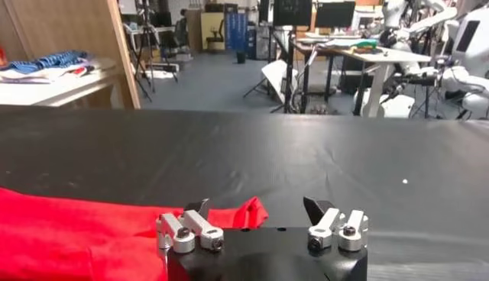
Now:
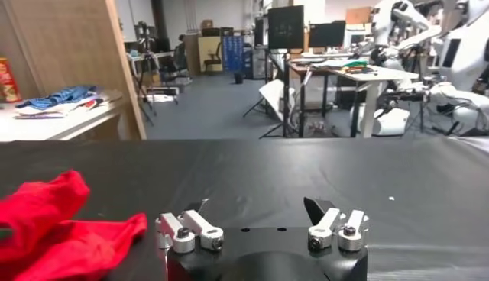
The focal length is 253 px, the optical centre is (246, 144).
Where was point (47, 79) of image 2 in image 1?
[36, 43]
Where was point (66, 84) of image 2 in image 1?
[57, 51]
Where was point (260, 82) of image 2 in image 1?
[262, 62]
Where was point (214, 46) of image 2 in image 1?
[217, 23]
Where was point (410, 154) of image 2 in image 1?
[425, 136]
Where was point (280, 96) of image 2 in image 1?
[282, 76]
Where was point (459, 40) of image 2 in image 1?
[477, 22]
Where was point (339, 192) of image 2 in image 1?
[345, 171]
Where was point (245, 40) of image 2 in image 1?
[249, 18]
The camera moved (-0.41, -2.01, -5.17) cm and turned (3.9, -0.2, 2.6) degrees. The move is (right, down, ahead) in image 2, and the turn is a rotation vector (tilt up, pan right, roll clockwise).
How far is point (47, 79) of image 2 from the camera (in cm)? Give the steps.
Same point in image 1: (36, 43)
Lens distortion: small
With the camera's turn undone = (36, 43) rotated by (-3.9, 0.2, -2.6) degrees = (38, 72)
Parallax in x = 38 − 47 = -9 px, too small to triangulate
Depth ≈ 139.0 cm
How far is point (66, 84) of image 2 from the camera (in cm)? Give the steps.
Same point in image 1: (57, 51)
Lens distortion: small
With the camera's turn undone = (57, 51) rotated by (-3.9, 0.2, -2.6) degrees = (59, 79)
Parallax in x = 59 − 66 = -7 px, too small to triangulate
Depth ≈ 142.2 cm
